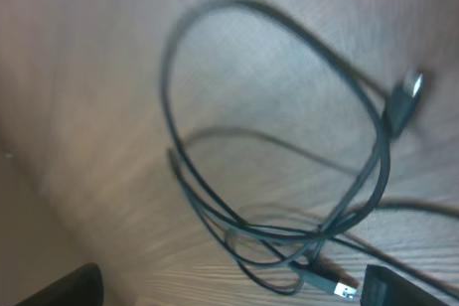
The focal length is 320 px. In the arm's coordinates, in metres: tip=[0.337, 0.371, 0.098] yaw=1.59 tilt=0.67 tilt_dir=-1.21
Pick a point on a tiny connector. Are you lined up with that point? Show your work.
Tiny connector: pixel (402, 102)
Going straight down, the gripper lands at: (363, 132)
Offset right in the image ≈ 0.013 m
Offset up in the image ≈ 0.021 m
Image right, in the arm's axes = (cos(yaw), sin(yaw)) = (cos(1.59), sin(1.59)) = (-0.019, 1.000)
Image up, in the arm's axes = (-sin(yaw), cos(yaw)) = (-1.000, -0.019)
Move = offset right × image right + offset up × image up = 0.013 × (-0.019, 1.000) + 0.021 × (-1.000, -0.019) = (-0.021, 0.013) m
New position = tip + move = (0.337, 0.371) + (-0.021, 0.013) = (0.316, 0.384) m
Length of the move = √((-0.021)² + 0.013²) = 0.025 m
Lined up (within 0.02 m)? 0.025 ≥ 0.02, so no
